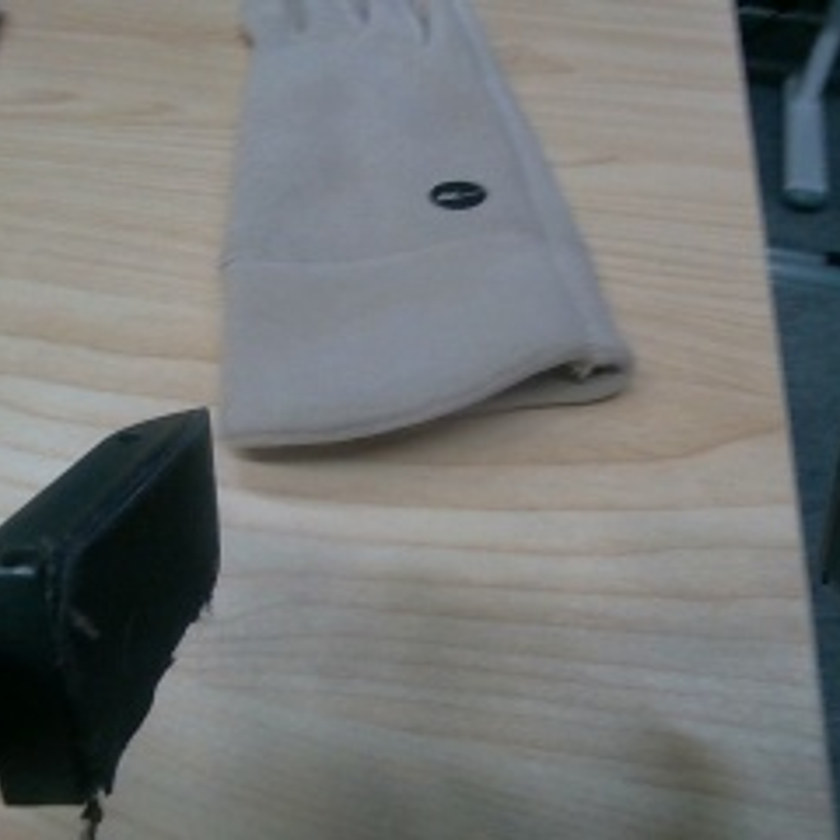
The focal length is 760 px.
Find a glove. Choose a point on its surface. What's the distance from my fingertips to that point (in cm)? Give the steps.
Where the fingertips would meet: at (503, 463), depth ≈ 11.2 cm
Glove: at (414, 309), depth ≈ 17.0 cm
Forward = object depth - fingertip depth = 17.0 - 11.2 = 5.8 cm
Right of the fingertips ≈ -1.5 cm
Down from the fingertips ≈ -3.1 cm
Straight-line distance = √(forward² + right² + down²) = √(5.8² + (-1.5)² + (-3.1)²) = 6.7 cm
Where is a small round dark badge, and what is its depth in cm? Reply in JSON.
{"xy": [456, 194], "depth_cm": 19.7}
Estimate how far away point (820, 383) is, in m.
1.091
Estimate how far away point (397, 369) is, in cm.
15.8
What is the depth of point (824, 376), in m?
1.102
